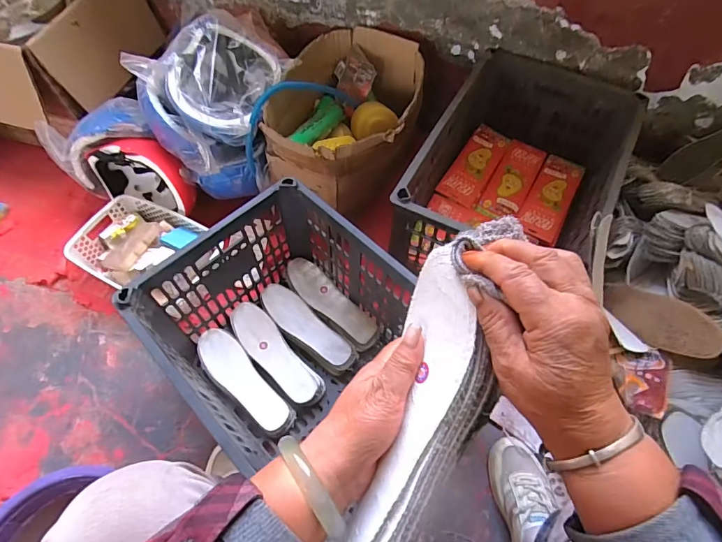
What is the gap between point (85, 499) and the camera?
0.322 metres

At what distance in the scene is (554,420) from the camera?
0.785ft

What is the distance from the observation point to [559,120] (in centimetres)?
100.3

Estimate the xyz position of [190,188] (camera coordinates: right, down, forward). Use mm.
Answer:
(-384, -187, 953)

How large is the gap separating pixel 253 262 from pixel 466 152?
58.3cm

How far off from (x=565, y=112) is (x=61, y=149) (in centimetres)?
112.7

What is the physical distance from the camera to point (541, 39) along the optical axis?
0.893m

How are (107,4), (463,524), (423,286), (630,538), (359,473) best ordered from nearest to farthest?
(630,538)
(359,473)
(423,286)
(463,524)
(107,4)

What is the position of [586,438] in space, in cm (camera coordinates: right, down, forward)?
(12.6, 9.3, 23.5)

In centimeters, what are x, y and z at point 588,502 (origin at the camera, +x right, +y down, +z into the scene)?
(13.0, 13.2, 24.1)

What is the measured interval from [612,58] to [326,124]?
0.621 metres

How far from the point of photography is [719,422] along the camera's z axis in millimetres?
553

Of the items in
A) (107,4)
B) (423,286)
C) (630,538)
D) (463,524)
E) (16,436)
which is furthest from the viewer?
(107,4)

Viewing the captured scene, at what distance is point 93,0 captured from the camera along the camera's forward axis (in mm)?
939

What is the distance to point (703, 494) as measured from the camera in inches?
8.88

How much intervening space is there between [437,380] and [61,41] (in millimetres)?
1089

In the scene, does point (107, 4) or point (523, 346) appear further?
point (107, 4)

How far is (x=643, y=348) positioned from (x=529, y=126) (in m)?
0.613

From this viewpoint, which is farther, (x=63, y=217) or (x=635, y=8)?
(x=63, y=217)

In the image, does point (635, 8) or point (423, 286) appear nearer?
point (423, 286)

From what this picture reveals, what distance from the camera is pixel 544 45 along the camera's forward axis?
0.904m

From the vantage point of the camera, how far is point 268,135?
0.810 m

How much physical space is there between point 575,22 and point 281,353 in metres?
0.880
